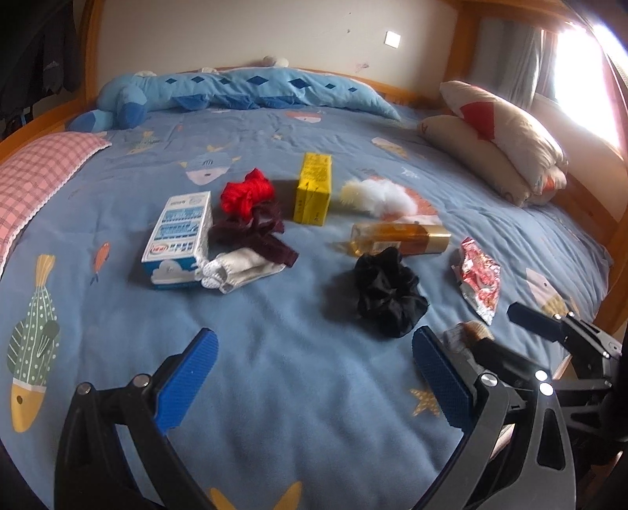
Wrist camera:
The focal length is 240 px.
Q1. Depth estimate for the surface at (216, 162), please. In inches, please.
A1. 15.5 inches

Q2. Depth ordering question: the surface at (282, 415) in front of the surface at (470, 370) relative to the camera? Write 1 for yes and 0 for no.
A2. 0

Q3. If you stretched a string from the surface at (200, 208) straight to the surface at (395, 101), how long would it be in inches?
A3. 52.9 inches

Q4. How long would a straight line from the surface at (155, 257) to the surface at (470, 370) be in inches?
A4. 8.3 inches

Q5. Looking at this photo, what's the depth of the surface at (395, 101) in inches?
A5. 42.7 inches

Q6. Estimate depth: the surface at (155, 257). In inches, please.
A6. 6.4 inches

